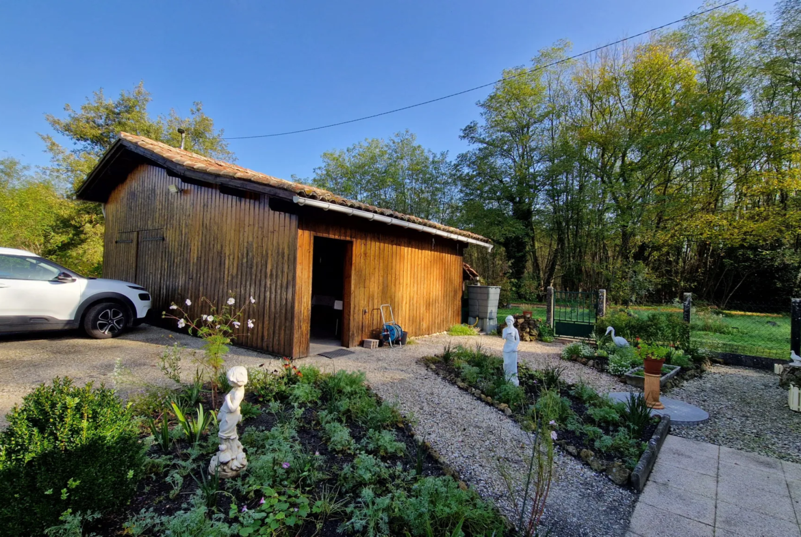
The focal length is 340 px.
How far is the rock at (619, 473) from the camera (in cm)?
249.4
